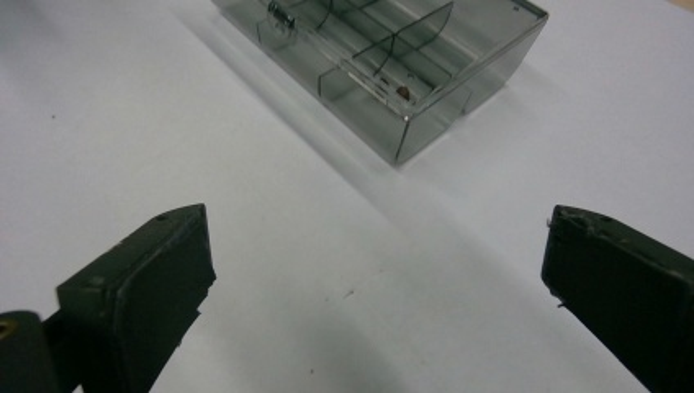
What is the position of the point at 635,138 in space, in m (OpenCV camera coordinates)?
(0.188, -0.038, 0.228)

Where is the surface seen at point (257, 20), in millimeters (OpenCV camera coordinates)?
(-52, -105, 211)

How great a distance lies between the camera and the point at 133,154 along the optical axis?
0.636ft

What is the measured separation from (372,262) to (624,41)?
27.7cm

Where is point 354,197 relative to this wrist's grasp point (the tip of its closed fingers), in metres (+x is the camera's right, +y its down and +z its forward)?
(-0.004, -0.008, 0.079)

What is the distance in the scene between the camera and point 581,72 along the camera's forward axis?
0.838 feet

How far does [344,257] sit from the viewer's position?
17.5 cm

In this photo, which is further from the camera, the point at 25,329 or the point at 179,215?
the point at 179,215

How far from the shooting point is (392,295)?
0.549 feet

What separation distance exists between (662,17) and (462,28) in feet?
0.620

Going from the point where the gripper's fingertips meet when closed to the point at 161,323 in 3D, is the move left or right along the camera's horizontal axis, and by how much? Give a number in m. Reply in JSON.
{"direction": "left", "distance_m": 0.043}

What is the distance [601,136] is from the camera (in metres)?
0.226

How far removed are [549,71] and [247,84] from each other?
21.1 cm

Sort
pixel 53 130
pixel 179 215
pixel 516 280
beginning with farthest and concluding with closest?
pixel 53 130 > pixel 516 280 > pixel 179 215

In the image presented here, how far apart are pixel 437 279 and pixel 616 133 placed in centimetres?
16.4

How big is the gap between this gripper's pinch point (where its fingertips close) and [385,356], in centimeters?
7.5

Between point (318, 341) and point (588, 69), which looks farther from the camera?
point (588, 69)

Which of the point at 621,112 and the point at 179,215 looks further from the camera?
the point at 621,112

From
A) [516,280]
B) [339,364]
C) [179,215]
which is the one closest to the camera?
[179,215]

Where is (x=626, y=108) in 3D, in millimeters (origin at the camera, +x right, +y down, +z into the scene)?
(191, -60, 240)

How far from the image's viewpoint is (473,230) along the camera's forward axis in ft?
0.615

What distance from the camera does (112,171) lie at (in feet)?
0.616

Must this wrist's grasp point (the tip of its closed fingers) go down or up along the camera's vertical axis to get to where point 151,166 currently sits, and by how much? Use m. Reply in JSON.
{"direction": "up", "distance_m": 0.025}

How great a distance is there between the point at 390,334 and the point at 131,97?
201 millimetres

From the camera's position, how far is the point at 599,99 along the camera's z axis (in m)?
0.243

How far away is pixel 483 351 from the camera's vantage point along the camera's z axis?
0.158m

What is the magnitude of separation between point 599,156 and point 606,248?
185 mm
